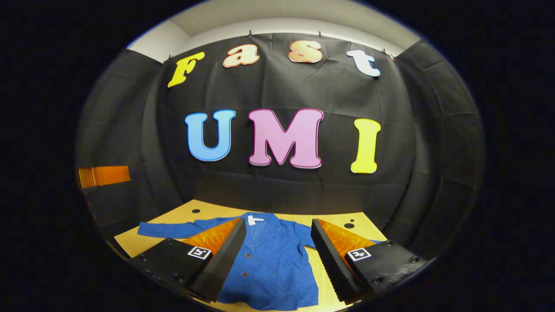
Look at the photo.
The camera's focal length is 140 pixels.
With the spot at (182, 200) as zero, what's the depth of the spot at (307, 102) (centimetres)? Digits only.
-21.2

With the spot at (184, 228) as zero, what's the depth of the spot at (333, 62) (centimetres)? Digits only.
11.6

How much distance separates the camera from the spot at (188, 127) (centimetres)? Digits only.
66.2

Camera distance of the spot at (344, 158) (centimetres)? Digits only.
61.8

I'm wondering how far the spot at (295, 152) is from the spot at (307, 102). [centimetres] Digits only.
28.6

